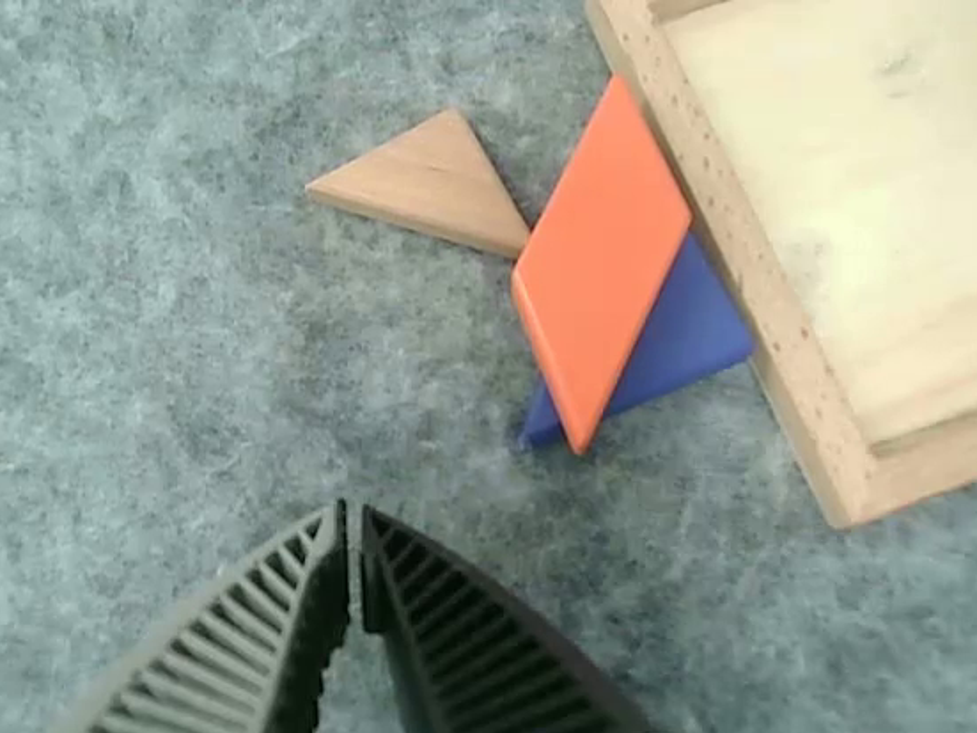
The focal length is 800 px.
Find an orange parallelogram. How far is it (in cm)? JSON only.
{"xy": [601, 267], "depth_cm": 12.5}
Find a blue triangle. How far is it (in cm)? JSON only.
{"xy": [685, 329], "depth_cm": 13.5}
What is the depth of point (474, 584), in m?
0.105
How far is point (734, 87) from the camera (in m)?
0.150
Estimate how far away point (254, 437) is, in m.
0.140
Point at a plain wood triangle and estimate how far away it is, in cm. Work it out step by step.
Pixel: (429, 180)
Endpoints: (411, 230), (446, 111)
Size in the image = √((446 - 411)² + (230 - 111)²) = 124 px
Real size ≈ 2.2 cm
Distance = focal length × real size / size in the image = 800 × 2.2 / 124 = 14.2 cm
